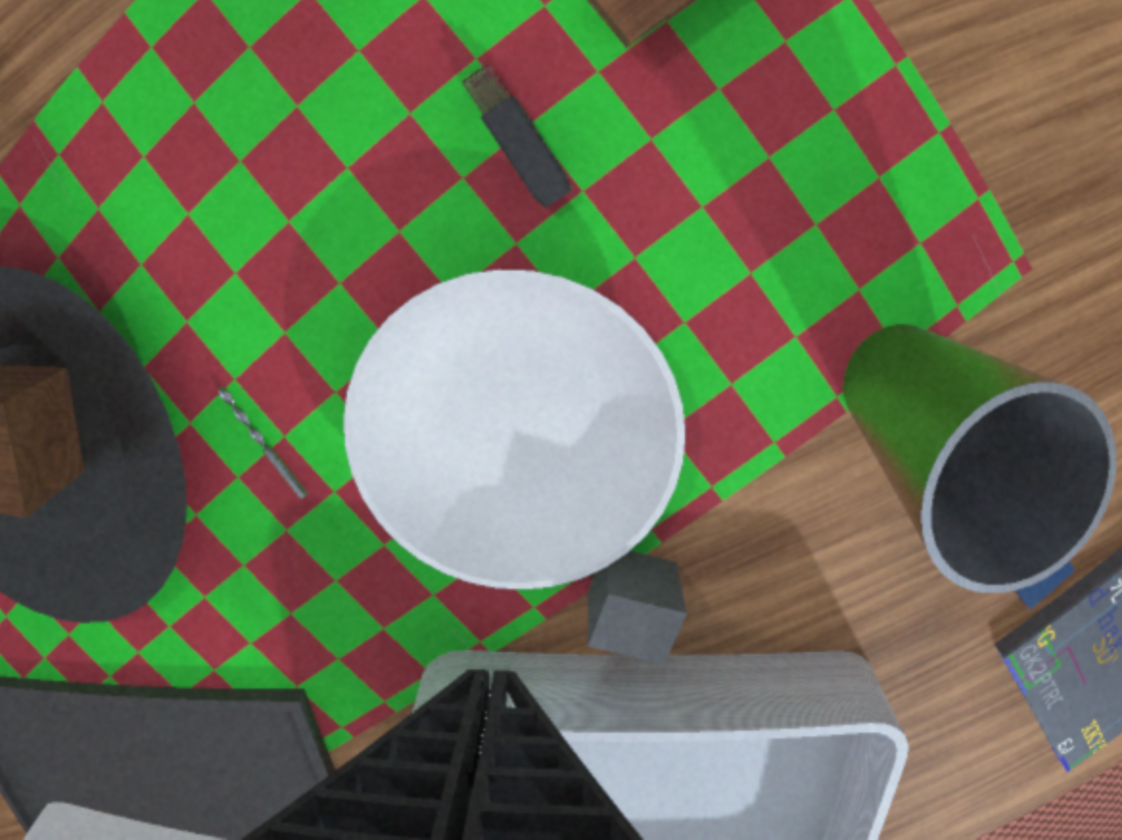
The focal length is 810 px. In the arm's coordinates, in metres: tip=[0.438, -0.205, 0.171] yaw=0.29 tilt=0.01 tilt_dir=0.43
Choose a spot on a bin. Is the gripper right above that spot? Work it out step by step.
Bin: at (718, 706)
Where the gripper would land: (533, 416)
Offset right in the image: about 0.080 m
Offset up in the image: about -0.122 m
Image right, in the arm's axes = (cos(yaw), sin(yaw)) = (cos(0.29), sin(0.29)) = (0.958, 0.286)
Image up, in the arm's axes = (-sin(yaw), cos(yaw)) = (-0.286, 0.958)
Move = offset right * image right + offset up * image up = 0.080 * (0.958, 0.286) + (-0.122) * (-0.286, 0.958) = (0.112, -0.094) m
New position = tip + move = (0.438, -0.205) + (0.112, -0.094) = (0.550, -0.299) m
Length of the move = sqrt(0.112^2 + (-0.094)^2) = 0.146 m
Lined up (within 0.02 m)? 0.146 >= 0.02, so no
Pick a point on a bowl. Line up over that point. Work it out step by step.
Bowl: at (514, 428)
Where the gripper would land: (533, 416)
Offset right in the image: about -0.007 m
Offset up in the image: about -0.006 m
Image right, in the arm's axes = (cos(yaw), sin(yaw)) = (cos(0.29), sin(0.29)) = (0.958, 0.286)
Image up, in the arm's axes = (-sin(yaw), cos(yaw)) = (-0.286, 0.958)
Move = offset right * image right + offset up * image up = -0.007 * (0.958, 0.286) + (-0.006) * (-0.286, 0.958) = (-0.005, -0.008) m
New position = tip + move = (0.438, -0.205) + (-0.005, -0.008) = (0.433, -0.213) m
Length of the move = sqrt((-0.005)^2 + (-0.008)^2) = 0.009 m
Already lined up (within 0.02 m)? 0.009 < 0.02, so yes
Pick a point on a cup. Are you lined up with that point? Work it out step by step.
Cup: at (1002, 466)
Where the gripper would land: (533, 416)
Offset right in the image: about 0.177 m
Offset up in the image: about 0.001 m
Image right, in the arm's axes = (cos(yaw), sin(yaw)) = (cos(0.29), sin(0.29)) = (0.958, 0.286)
Image up, in the arm's axes = (-sin(yaw), cos(yaw)) = (-0.286, 0.958)
Move = offset right * image right + offset up * image up = 0.177 * (0.958, 0.286) + 0.001 * (-0.286, 0.958) = (0.169, 0.052) m
New position = tip + move = (0.438, -0.205) + (0.169, 0.052) = (0.607, -0.153) m
Length of the move = sqrt(0.169^2 + 0.052^2) = 0.177 m
Lined up (within 0.02 m)? 0.177 >= 0.02, so no
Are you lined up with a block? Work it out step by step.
Block: at (635, 606)
Where the gripper would land: (533, 416)
Offset right in the image: about 0.042 m
Offset up in the image: about -0.067 m
Image right, in the arm's axes = (cos(yaw), sin(yaw)) = (cos(0.29), sin(0.29)) = (0.958, 0.286)
Image up, in the arm's axes = (-sin(yaw), cos(yaw)) = (-0.286, 0.958)
Move = offset right * image right + offset up * image up = 0.042 * (0.958, 0.286) + (-0.067) * (-0.286, 0.958) = (0.059, -0.052) m
New position = tip + move = (0.438, -0.205) + (0.059, -0.052) = (0.497, -0.257) m
Length of the move = sqrt(0.059^2 + (-0.052)^2) = 0.079 m
Lined up (within 0.02 m)? 0.079 >= 0.02, so no
